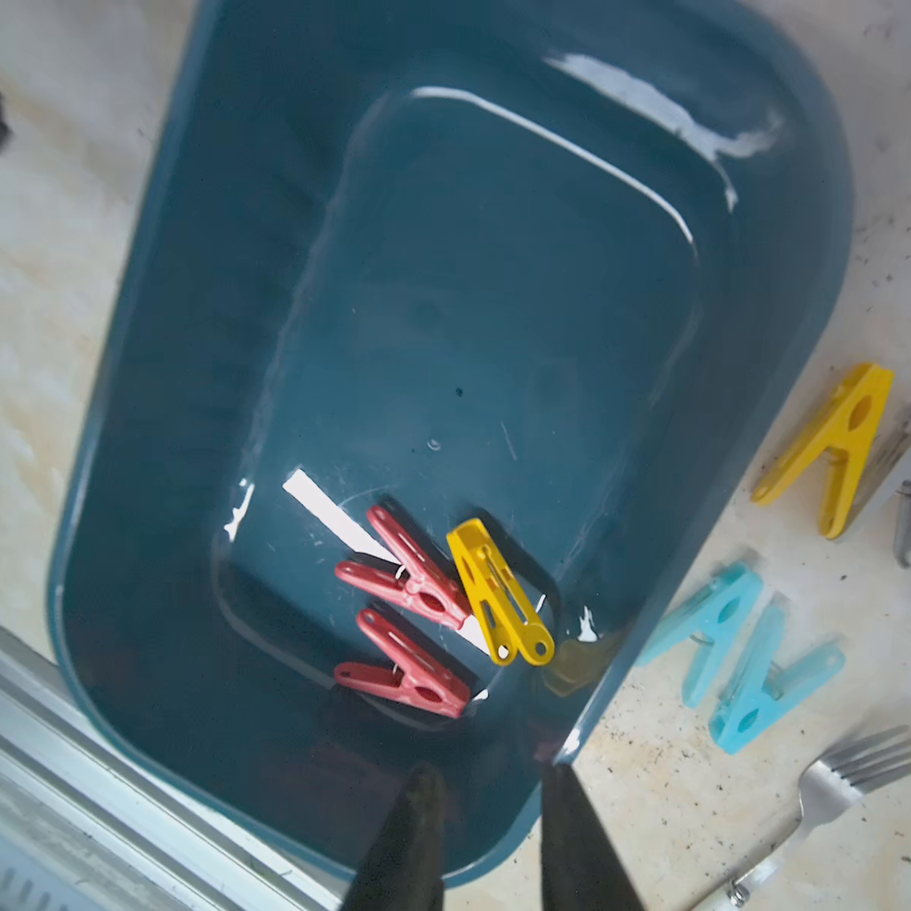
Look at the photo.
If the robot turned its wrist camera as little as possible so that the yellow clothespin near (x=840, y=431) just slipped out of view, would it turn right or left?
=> left
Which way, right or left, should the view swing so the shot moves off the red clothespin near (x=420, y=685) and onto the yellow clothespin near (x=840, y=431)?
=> right
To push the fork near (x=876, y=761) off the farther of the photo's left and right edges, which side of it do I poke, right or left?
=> right
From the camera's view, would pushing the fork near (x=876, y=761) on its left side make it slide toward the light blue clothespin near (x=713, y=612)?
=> no
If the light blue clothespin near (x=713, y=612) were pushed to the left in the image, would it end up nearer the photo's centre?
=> yes
